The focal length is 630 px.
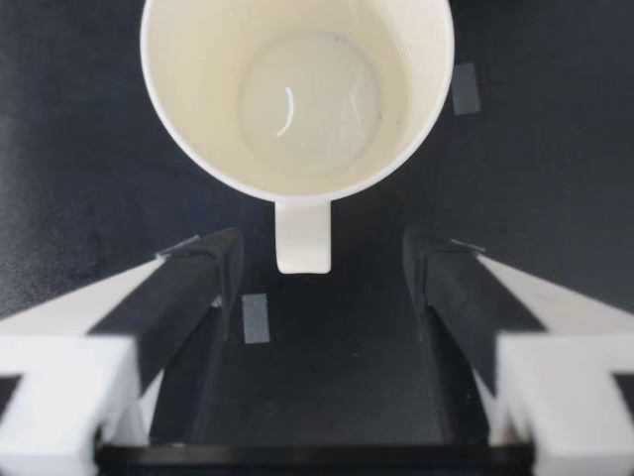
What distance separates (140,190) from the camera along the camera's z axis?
0.803 ft

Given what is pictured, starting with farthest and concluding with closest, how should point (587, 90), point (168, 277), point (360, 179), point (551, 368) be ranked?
point (587, 90), point (360, 179), point (168, 277), point (551, 368)

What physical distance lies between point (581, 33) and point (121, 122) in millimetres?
180

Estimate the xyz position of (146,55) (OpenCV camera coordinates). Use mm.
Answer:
(-42, -48, 156)

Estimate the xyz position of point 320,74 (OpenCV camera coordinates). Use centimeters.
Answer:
(0.2, -6.6, 24.2)

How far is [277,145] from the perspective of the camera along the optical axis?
243mm

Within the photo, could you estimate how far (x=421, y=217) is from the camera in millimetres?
243

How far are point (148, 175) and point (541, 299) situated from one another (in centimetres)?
19.3

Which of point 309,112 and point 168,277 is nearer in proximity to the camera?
point 168,277

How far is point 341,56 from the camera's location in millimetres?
241

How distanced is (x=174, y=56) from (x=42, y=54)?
0.10m

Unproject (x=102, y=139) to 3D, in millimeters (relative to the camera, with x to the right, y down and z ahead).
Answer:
(-82, -42, 244)

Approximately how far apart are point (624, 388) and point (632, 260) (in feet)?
0.67

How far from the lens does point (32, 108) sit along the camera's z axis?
244 millimetres

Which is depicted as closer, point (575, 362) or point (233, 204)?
point (575, 362)

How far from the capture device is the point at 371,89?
242 millimetres

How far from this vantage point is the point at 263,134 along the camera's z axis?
0.24m

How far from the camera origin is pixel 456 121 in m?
0.24

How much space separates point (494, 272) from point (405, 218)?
6.06 inches

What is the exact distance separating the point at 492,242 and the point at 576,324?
6.95 inches

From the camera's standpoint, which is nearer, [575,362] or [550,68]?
[575,362]

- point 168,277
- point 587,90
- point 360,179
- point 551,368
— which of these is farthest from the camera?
point 587,90

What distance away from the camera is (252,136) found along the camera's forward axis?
0.798 feet
